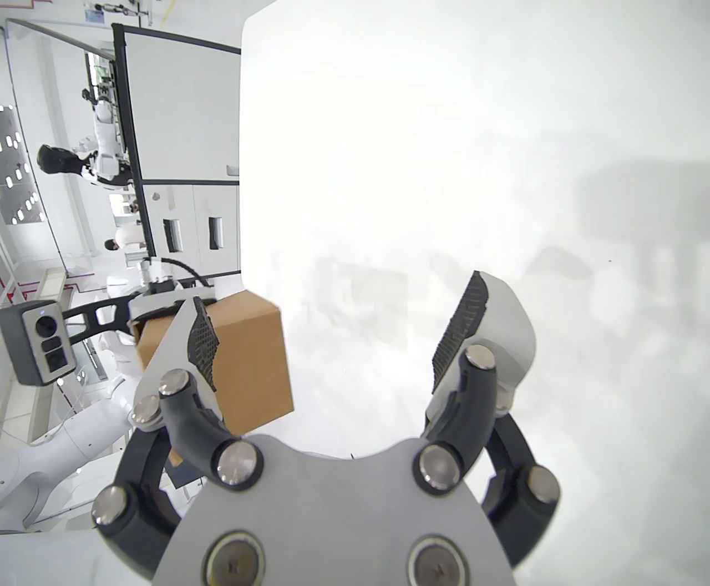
What's the depth to the spot at pixel (278, 266), in centimetres? Round it.
51 centimetres.
depth of the spot at pixel (282, 544)
[centimetres] Round it.
4 centimetres.
The spot at pixel (146, 137) is less than 120 centimetres from camera, true? Answer yes or no.
Yes.
How far does the camera sit from the spot at pixel (65, 394), in centimetres? Round it.
406 centimetres.
Looking at this photo, what's the depth of the spot at pixel (217, 77), in centimetres? Round it.
68 centimetres.
